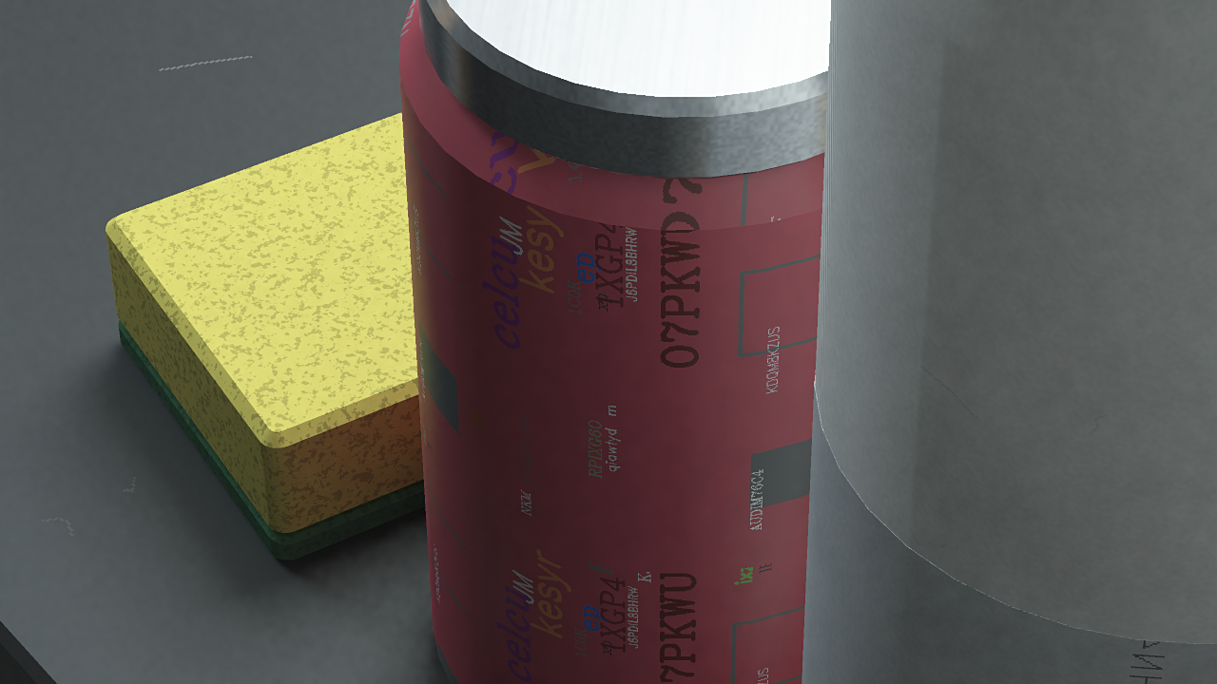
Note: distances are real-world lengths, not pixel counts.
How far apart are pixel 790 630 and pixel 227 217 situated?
0.154m

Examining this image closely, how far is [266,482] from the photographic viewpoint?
0.638 m

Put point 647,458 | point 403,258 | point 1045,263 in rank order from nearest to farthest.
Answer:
point 1045,263 < point 647,458 < point 403,258

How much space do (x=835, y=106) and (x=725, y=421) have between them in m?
0.133

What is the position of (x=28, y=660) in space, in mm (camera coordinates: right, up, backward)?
(-102, -56, -635)

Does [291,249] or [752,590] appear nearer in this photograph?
[752,590]

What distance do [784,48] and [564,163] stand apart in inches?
1.41

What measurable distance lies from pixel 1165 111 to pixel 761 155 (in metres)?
0.147

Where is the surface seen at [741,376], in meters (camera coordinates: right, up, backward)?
(0.020, -0.005, -0.538)

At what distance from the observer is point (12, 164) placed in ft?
2.408

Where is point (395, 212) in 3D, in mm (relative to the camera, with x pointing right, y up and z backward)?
(-40, 24, -674)

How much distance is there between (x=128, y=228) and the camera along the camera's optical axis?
671 mm

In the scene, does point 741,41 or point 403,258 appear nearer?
point 741,41

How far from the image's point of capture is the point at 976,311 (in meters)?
0.402

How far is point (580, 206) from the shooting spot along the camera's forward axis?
52.0 centimetres

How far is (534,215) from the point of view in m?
0.524

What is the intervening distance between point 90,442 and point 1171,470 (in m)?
0.313

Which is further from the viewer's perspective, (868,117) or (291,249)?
(291,249)

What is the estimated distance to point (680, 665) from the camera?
58.0 centimetres

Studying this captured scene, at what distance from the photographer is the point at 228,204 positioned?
676 mm

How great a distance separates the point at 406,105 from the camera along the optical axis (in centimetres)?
54.3

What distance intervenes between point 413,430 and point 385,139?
0.232ft

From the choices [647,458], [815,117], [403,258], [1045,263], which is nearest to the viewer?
[1045,263]
